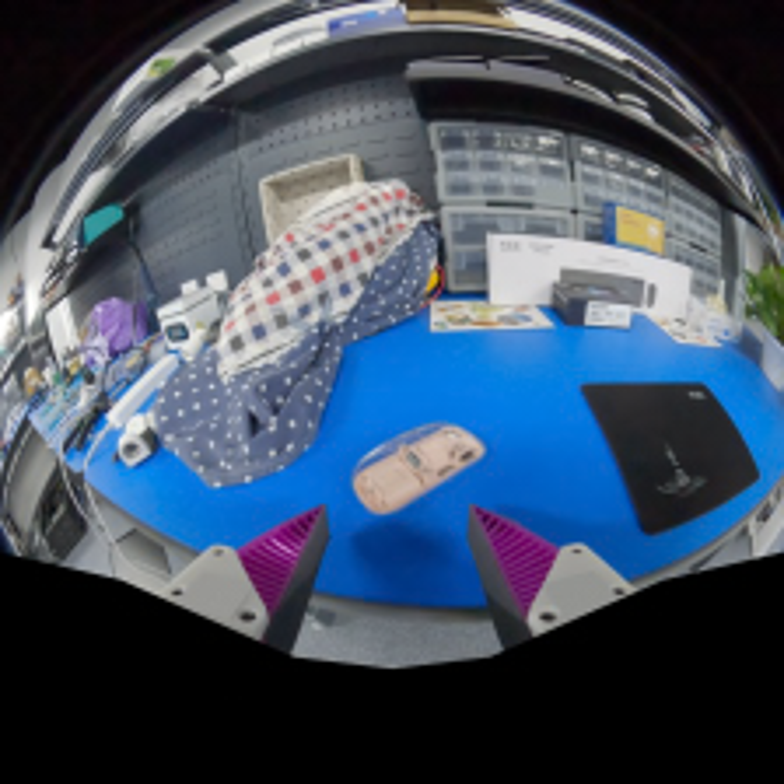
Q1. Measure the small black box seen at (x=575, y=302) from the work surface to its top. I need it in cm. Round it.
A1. ~5 centimeters.

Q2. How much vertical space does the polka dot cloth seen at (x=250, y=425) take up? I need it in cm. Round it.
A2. ~13 centimeters.

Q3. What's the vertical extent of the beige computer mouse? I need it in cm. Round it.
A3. ~2 centimeters.

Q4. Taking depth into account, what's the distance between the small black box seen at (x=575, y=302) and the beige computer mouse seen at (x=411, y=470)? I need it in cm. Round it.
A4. ~42 centimeters.

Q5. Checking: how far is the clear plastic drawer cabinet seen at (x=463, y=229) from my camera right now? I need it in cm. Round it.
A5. ~54 centimeters.

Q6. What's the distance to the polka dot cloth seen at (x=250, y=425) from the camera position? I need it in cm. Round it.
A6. ~30 centimeters.

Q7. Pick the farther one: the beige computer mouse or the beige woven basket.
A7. The beige woven basket.

